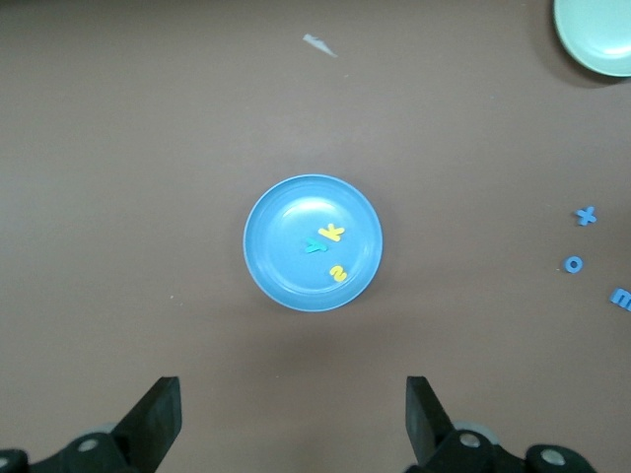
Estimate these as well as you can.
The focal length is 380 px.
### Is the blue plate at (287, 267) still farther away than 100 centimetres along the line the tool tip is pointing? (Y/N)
N

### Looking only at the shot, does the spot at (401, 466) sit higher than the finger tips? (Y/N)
N

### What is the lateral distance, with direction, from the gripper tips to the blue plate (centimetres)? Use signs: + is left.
3.6

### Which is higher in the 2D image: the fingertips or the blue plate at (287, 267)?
the blue plate at (287, 267)

